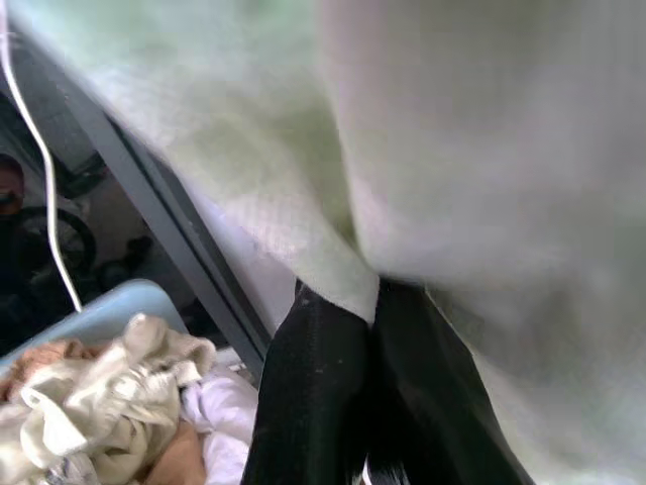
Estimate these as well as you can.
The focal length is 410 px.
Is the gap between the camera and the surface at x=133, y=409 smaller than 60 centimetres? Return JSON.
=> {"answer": true}
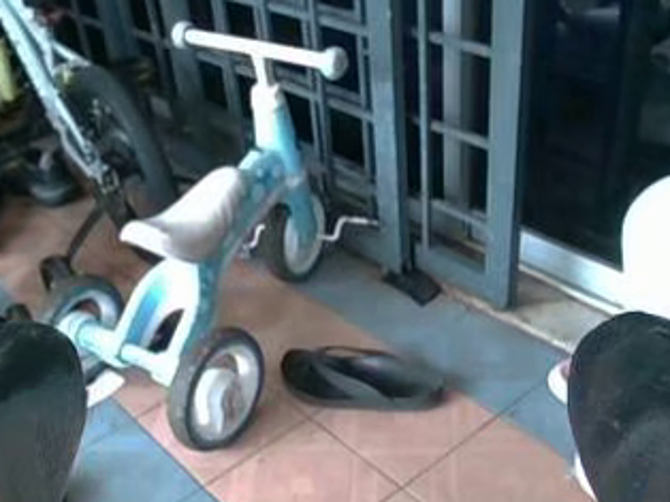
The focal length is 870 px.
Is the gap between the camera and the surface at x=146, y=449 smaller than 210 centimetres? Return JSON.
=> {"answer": true}
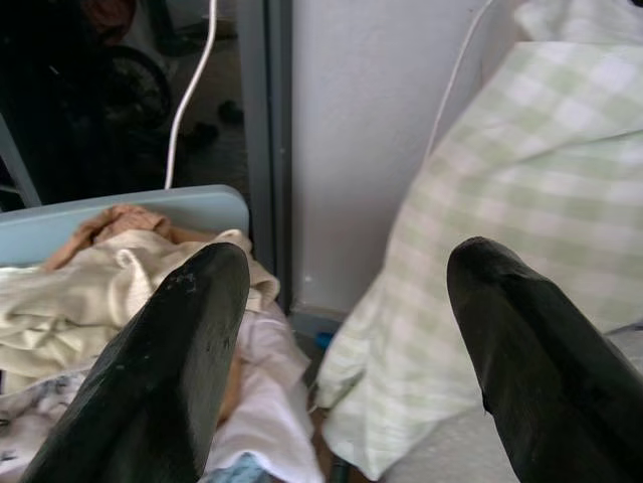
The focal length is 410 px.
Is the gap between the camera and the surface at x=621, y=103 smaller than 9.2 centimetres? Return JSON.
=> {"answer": false}
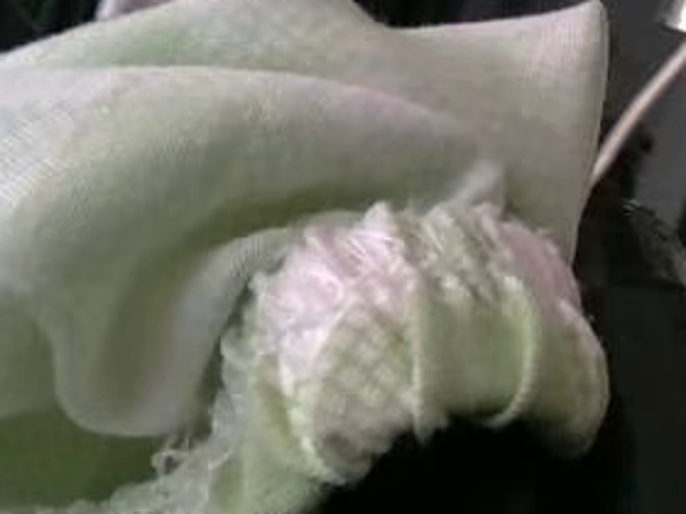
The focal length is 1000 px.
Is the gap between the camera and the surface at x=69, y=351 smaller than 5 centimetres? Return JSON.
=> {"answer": false}
